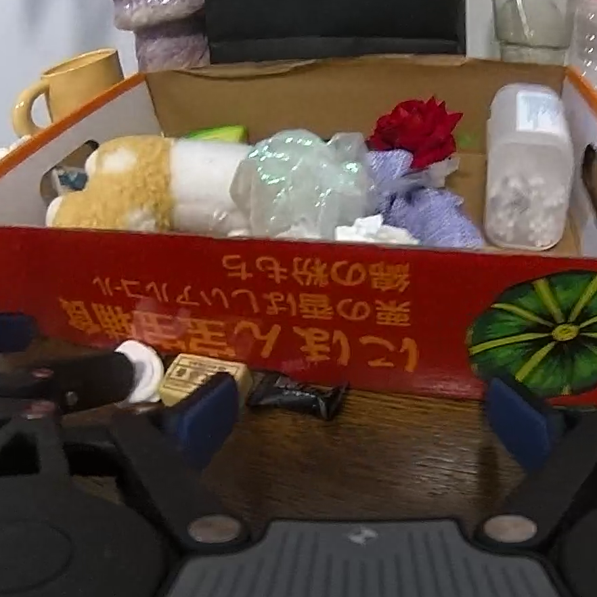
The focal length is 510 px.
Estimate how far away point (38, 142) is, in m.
0.257
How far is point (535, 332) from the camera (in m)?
0.151
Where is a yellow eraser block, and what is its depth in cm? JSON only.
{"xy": [188, 365], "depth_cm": 18.5}
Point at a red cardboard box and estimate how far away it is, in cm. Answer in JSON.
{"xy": [575, 319], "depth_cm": 14.5}
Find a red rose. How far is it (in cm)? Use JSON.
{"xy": [417, 126], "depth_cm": 28.4}
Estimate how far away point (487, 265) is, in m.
0.138
